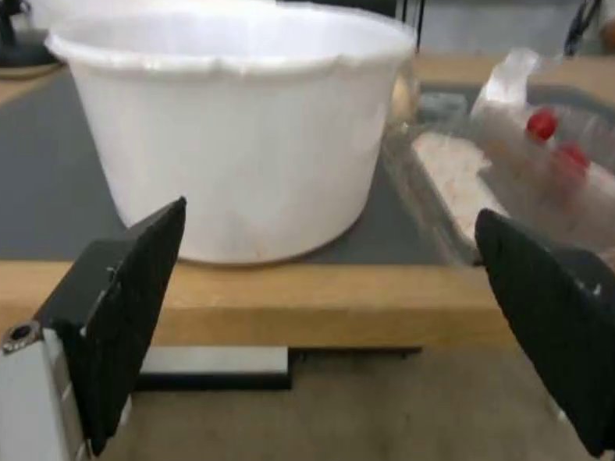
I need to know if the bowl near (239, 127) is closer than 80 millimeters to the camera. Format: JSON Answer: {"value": false}
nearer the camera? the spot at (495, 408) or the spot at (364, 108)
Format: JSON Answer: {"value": "spot at (364, 108)"}
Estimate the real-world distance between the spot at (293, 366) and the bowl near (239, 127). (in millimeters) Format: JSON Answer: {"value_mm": 1141}
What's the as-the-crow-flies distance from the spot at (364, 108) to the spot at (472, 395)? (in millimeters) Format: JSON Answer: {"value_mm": 1186}
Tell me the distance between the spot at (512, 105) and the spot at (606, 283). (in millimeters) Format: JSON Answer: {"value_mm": 366}
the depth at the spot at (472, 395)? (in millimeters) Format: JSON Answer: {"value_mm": 1198}
